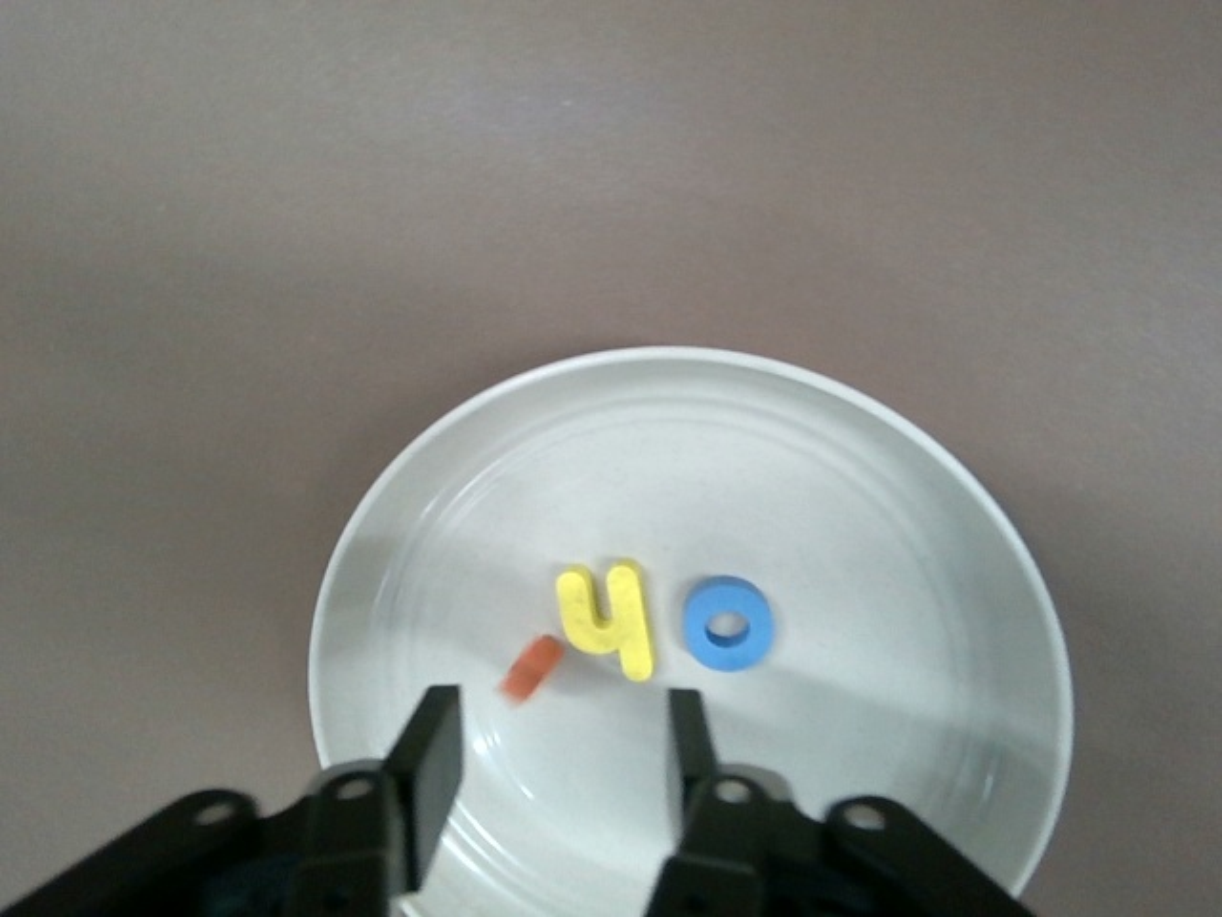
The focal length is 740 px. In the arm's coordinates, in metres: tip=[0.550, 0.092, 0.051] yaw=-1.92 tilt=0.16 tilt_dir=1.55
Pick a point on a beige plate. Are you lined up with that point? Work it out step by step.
Beige plate: at (917, 497)
Spot straight below the gripper: (598, 650)
Gap right in the image ≈ 0.081 m
Gap up in the image ≈ 0.046 m
Image right, in the arm's axes = (cos(yaw), sin(yaw)) = (cos(-1.92), sin(-1.92)) = (-0.342, -0.940)
Image up, in the arm's axes = (-sin(yaw), cos(yaw)) = (0.940, -0.342)
Move = gap right · image right + gap up · image up = 0.081 · (-0.342, -0.940) + 0.046 · (0.940, -0.342) = (0.016, -0.092) m
New position = tip + move = (0.550, 0.092) + (0.016, -0.092) = (0.566, 0.000) m
Length of the move = √(0.016² + (-0.092)²) = 0.093 m
Lined up (within 0.02 m)? 0.093 ≥ 0.02, so no
